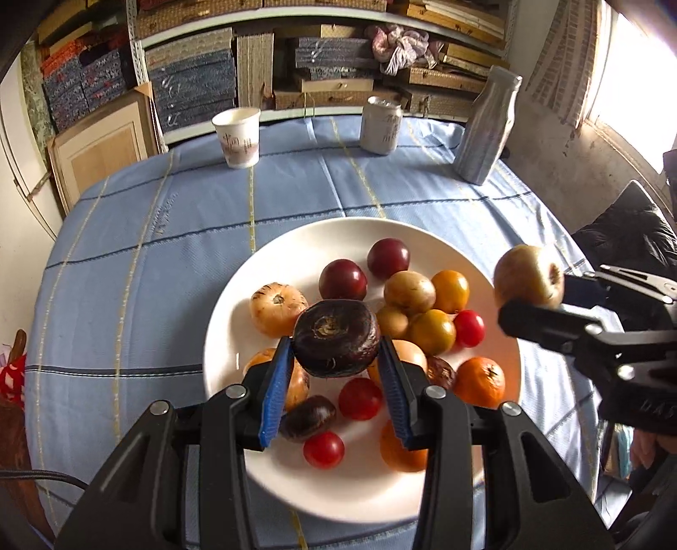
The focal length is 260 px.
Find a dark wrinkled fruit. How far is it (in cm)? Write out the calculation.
Location: (336, 338)
Edges: (292, 339), (380, 337)
Span in pixels = √((380 − 292)² + (339 − 337)²) = 88 px
Physical span ≈ 3.9 cm
Distance from the camera = focal length × physical span ÷ span in pixels = 260 × 3.9 ÷ 88 = 11.5 cm
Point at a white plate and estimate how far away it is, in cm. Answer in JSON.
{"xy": [237, 296], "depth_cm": 19.5}
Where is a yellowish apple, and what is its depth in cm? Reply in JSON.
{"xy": [528, 275], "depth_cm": 9.4}
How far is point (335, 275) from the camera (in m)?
0.200
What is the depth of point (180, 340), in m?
0.203
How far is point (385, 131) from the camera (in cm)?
36.0
